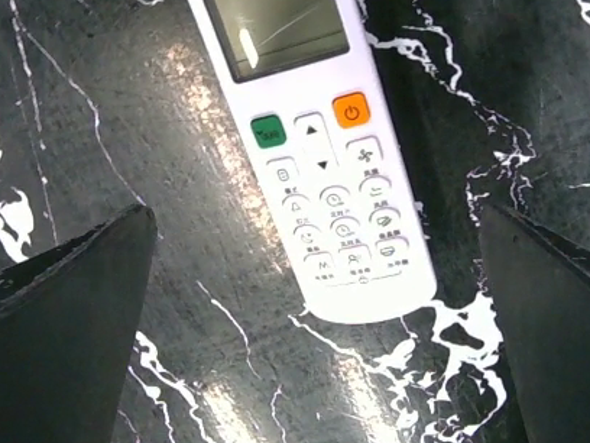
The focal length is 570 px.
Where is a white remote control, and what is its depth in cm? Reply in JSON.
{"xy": [301, 90], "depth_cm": 16.7}
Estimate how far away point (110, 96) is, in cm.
19.8
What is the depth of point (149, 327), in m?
0.238
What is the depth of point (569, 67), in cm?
17.8
